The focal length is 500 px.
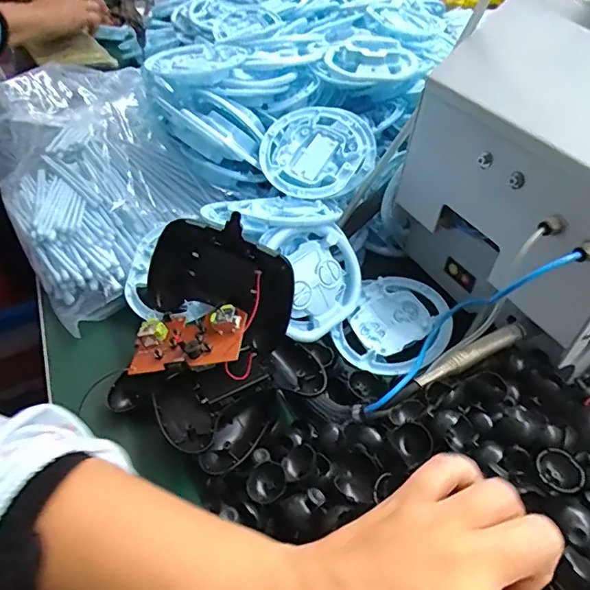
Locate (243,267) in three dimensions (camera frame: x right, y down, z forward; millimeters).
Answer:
(-41, -22, 394)

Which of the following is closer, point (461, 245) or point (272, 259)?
point (272, 259)

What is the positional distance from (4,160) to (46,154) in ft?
0.17

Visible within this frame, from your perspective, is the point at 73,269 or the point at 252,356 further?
the point at 73,269

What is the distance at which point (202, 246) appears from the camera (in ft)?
1.31

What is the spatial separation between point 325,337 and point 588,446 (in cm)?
21.6

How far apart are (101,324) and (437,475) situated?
340mm

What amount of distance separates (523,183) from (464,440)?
185mm

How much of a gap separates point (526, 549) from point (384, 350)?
0.24 meters

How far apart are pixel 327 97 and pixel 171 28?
58.8 centimetres

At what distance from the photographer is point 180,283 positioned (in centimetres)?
41.9

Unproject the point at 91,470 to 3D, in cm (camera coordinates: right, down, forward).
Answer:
(-9.1, 7.9, 22.2)

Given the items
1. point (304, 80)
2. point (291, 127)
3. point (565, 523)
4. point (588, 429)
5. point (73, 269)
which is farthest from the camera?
point (304, 80)

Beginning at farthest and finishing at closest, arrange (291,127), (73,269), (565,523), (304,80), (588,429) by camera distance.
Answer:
(304,80)
(291,127)
(73,269)
(588,429)
(565,523)

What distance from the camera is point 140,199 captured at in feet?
1.63

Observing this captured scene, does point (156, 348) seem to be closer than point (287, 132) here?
Yes

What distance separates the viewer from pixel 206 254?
402mm

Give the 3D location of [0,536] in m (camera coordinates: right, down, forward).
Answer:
(-0.116, 0.095, 0.194)

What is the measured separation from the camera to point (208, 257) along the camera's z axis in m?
0.40

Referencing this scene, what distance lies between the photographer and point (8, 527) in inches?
7.70

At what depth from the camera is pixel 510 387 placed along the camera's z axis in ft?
1.24

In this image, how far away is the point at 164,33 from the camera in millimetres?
1012

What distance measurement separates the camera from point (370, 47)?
22.21 inches
